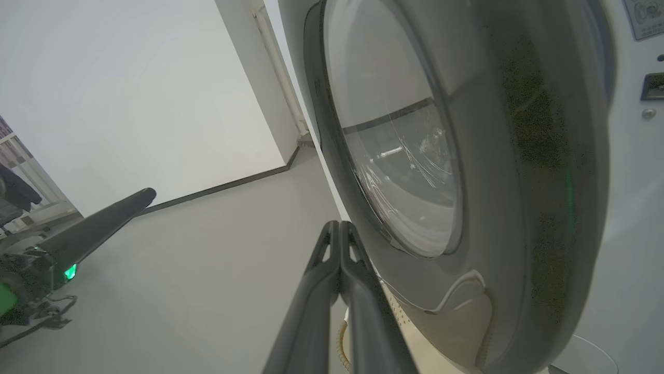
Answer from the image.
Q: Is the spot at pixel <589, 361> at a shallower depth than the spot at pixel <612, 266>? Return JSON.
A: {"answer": false}
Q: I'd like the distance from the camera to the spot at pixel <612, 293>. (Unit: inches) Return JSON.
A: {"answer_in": 10.4}
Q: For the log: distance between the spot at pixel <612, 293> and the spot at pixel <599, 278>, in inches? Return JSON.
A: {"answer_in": 0.9}
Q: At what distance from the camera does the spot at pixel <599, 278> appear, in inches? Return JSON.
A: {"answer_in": 10.6}
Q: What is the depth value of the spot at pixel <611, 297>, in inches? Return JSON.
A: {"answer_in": 10.6}
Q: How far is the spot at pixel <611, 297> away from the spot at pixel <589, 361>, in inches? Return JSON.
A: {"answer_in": 5.5}
